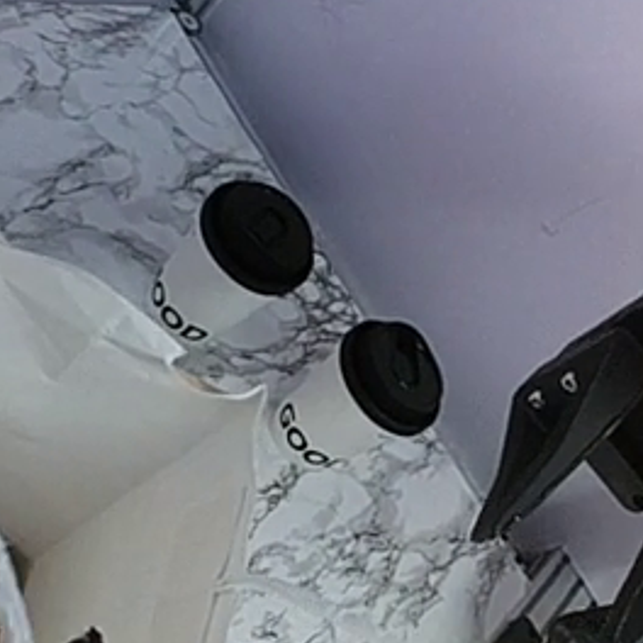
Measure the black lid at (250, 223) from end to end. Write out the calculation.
True span ≈ 8.4 cm
Endpoints: (225, 186), (294, 289)
Span in the image = √((294 - 225)² + (289 - 186)²) = 124 px
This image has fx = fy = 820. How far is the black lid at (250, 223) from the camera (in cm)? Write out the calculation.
Depth = focal length · true span / span in the image = 820 · 8.4 / 124 = 55.5 cm
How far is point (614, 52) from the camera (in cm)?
67.6
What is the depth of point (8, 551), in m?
0.38
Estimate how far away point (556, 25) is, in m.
0.70
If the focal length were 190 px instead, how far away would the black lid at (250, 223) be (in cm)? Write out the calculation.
Depth = focal length · true span / span in the image = 190 · 8.4 / 124 = 12.9 cm
